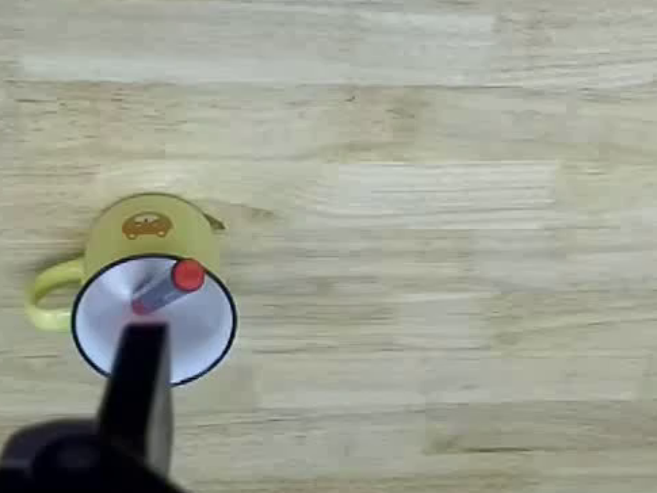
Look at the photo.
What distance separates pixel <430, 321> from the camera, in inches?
roughly 28.3 inches
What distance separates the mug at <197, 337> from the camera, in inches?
roughly 23.8 inches
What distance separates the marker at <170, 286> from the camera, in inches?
roughly 21.7 inches
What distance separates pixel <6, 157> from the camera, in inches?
roughly 23.7 inches
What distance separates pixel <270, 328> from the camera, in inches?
roughly 27.6 inches
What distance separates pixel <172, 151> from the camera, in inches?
roughly 24.4 inches
